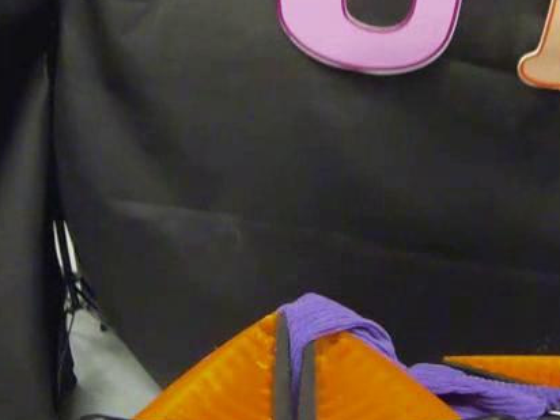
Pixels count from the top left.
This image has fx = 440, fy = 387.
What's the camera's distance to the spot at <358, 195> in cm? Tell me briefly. Its depth is about 63.6 cm.
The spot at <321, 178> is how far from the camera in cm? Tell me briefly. Roughly 63.5 cm.
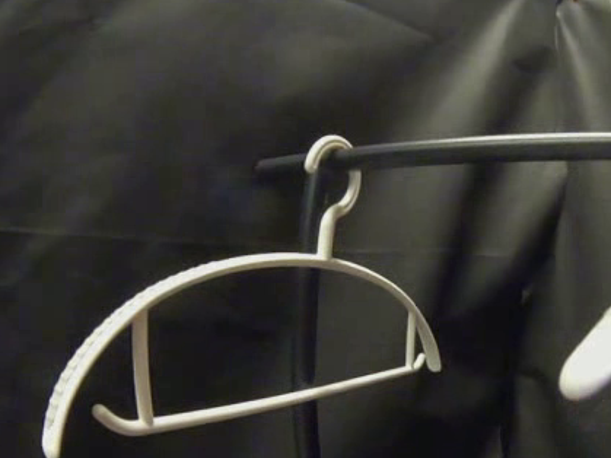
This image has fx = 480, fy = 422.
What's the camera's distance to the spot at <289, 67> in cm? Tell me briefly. Its depth is about 54.8 cm.
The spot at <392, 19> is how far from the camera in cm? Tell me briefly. Roughly 62.9 cm.
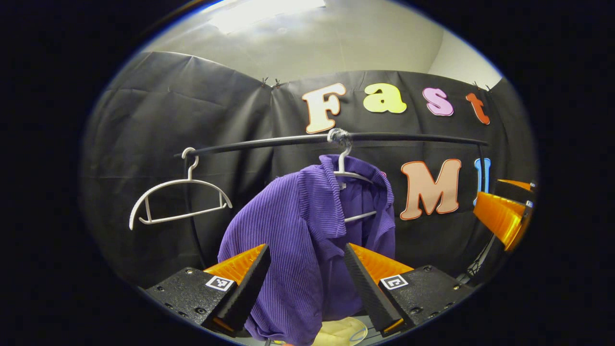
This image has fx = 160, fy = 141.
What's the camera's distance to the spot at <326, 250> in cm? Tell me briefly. Its depth is about 18.5 cm.
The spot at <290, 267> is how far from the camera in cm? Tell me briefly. Roughly 15.1 cm.
